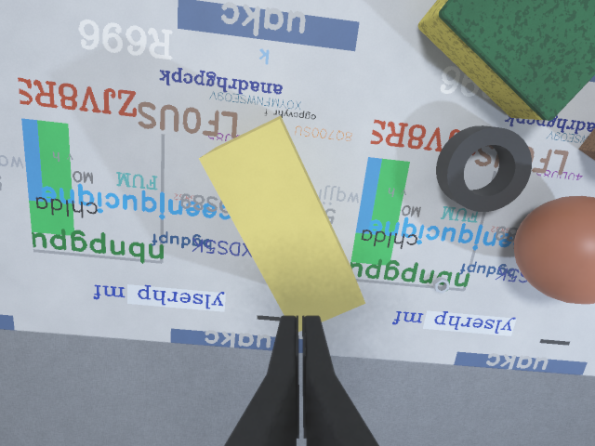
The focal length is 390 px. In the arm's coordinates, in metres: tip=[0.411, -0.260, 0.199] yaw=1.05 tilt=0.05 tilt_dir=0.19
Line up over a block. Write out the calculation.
Block: pixel (283, 222)
Where the gripper would land: (293, 233)
Gap right in the picture ≈ -0.006 m
Gap up in the picture ≈ 0.006 m
Picture right, in the arm's axes = (cos(yaw), sin(yaw)) = (cos(1.05), sin(1.05)) = (0.498, 0.867)
Picture up, in the arm's axes = (-sin(yaw), cos(yaw)) = (-0.867, 0.498)
Move = gap right × picture right + gap up × picture up = -0.006 × (0.498, 0.867) + 0.006 × (-0.867, 0.498) = (-0.008, -0.002) m
New position = tip + move = (0.411, -0.260) + (-0.008, -0.002) = (0.403, -0.262) m
Length of the move = √((-0.008)² + (-0.002)²) = 0.008 m
Lined up already (within 0.02 m)? 0.008 < 0.02, so yes
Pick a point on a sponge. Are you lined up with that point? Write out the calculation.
Sponge: pixel (519, 49)
Where the gripper would land: (293, 233)
Gap right in the picture ≈ 0.118 m
Gap up in the picture ≈ 0.093 m
Picture right, in the arm's axes = (cos(yaw), sin(yaw)) = (cos(1.05), sin(1.05)) = (0.498, 0.867)
Picture up, in the arm's axes = (-sin(yaw), cos(yaw)) = (-0.867, 0.498)
Move = gap right × picture right + gap up × picture up = 0.118 × (0.498, 0.867) + 0.093 × (-0.867, 0.498) = (-0.022, 0.149) m
New position = tip + move = (0.411, -0.260) + (-0.022, 0.149) = (0.389, -0.111) m
Length of the move = √((-0.022)² + 0.149²) = 0.151 m
Lined up (within 0.02 m)? 0.151 ≥ 0.02, so no
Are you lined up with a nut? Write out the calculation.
Nut: pixel (442, 287)
Where the gripper would land: (293, 233)
Gap right in the picture ≈ 0.109 m
Gap up in the picture ≈ -0.061 m
Picture right, in the arm's axes = (cos(yaw), sin(yaw)) = (cos(1.05), sin(1.05)) = (0.498, 0.867)
Picture up, in the arm's axes = (-sin(yaw), cos(yaw)) = (-0.867, 0.498)
Move = gap right × picture right + gap up × picture up = 0.109 × (0.498, 0.867) + (-0.061) × (-0.867, 0.498) = (0.107, 0.064) m
New position = tip + move = (0.411, -0.260) + (0.107, 0.064) = (0.518, -0.196) m
Length of the move = √(0.107² + 0.064²) = 0.125 m
Lined up (within 0.02 m)? 0.125 ≥ 0.02, so no
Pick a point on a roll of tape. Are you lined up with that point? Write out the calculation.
Roll of tape: pixel (506, 174)
Where the gripper would land: (293, 233)
Gap right in the picture ≈ 0.138 m
Gap up in the picture ≈ 0.023 m
Picture right, in the arm's axes = (cos(yaw), sin(yaw)) = (cos(1.05), sin(1.05)) = (0.498, 0.867)
Picture up, in the arm's axes = (-sin(yaw), cos(yaw)) = (-0.867, 0.498)
Move = gap right × picture right + gap up × picture up = 0.138 × (0.498, 0.867) + 0.023 × (-0.867, 0.498) = (0.049, 0.131) m
New position = tip + move = (0.411, -0.260) + (0.049, 0.131) = (0.460, -0.129) m
Length of the move = √(0.049² + 0.131²) = 0.140 m
Lined up (within 0.02 m)? 0.140 ≥ 0.02, so no
